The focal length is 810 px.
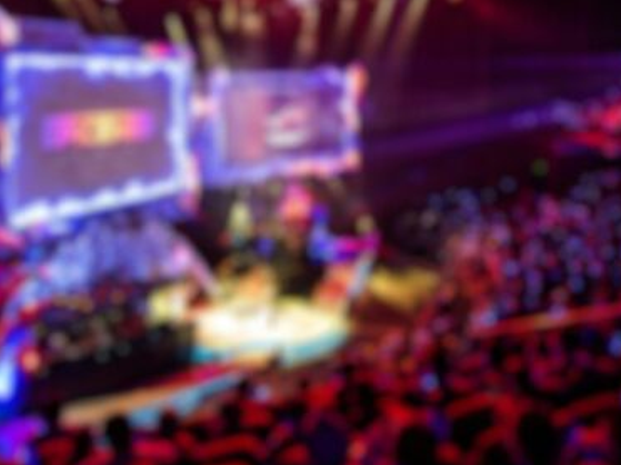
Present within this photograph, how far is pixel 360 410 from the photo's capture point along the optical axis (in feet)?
18.0

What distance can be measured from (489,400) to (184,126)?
24.7ft

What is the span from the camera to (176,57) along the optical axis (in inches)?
444

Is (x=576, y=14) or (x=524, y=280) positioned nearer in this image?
(x=524, y=280)

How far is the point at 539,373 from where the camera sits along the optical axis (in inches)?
244

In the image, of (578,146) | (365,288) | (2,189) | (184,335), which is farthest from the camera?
(578,146)

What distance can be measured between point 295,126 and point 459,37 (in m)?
3.73

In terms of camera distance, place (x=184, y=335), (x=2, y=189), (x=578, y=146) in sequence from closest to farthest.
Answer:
1. (x=2, y=189)
2. (x=184, y=335)
3. (x=578, y=146)

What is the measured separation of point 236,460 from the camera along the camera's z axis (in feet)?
15.8

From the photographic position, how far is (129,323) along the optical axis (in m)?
10.2

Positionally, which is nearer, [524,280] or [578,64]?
[524,280]

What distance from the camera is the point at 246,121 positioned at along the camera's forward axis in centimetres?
1305

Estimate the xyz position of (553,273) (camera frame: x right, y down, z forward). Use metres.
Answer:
(3.39, 0.57, 11.06)

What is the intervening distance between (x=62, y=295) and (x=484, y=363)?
18.2 feet

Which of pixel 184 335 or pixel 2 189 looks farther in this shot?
pixel 184 335

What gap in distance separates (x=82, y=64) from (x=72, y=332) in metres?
3.05

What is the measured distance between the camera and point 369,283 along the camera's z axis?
555 inches

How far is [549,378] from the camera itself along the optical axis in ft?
19.0

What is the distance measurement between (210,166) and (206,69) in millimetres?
1915

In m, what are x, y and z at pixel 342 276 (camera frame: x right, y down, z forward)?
(0.57, 0.69, 13.54)

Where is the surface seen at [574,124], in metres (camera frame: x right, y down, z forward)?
(5.83, -2.35, 17.04)

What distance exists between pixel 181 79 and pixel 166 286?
116 inches

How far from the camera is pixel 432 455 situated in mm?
3935
